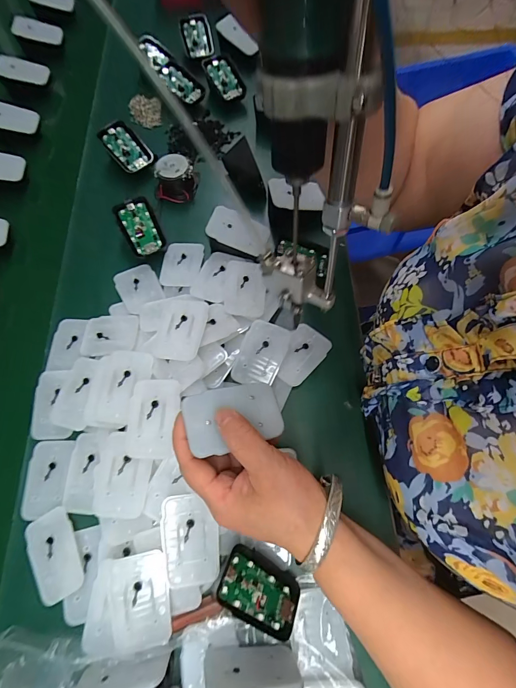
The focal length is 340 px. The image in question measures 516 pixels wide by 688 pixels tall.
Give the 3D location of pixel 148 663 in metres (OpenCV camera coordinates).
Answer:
(-0.082, 0.239, 0.257)

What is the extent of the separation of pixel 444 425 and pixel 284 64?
0.722 feet

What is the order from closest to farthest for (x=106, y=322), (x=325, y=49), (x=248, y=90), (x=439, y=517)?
(x=325, y=49), (x=439, y=517), (x=106, y=322), (x=248, y=90)

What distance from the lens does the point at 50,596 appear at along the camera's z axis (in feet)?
0.951

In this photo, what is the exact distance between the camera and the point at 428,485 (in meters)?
0.227

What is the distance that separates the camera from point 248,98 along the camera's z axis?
1.723 feet

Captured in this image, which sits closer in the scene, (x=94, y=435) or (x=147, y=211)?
(x=94, y=435)

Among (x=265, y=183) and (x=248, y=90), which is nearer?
(x=265, y=183)

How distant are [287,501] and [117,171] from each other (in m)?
0.467

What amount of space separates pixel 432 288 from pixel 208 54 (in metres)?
0.577

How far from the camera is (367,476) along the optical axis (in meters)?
0.363

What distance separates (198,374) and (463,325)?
0.223 meters

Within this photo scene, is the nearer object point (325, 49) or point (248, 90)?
point (325, 49)

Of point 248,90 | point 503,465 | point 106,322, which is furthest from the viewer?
point 248,90

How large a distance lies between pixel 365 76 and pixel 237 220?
27.0 cm

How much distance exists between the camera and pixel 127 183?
0.475 metres

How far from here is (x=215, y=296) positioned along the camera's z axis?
0.382 meters

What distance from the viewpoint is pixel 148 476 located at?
304mm

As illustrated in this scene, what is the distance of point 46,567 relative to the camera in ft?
0.975

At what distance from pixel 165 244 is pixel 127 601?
35.8 centimetres

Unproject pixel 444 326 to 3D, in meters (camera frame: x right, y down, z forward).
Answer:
(0.126, -0.012, 0.234)

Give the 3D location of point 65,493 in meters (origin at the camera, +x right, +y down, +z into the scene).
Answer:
(-0.179, 0.140, 0.319)

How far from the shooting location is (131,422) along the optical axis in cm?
31.3
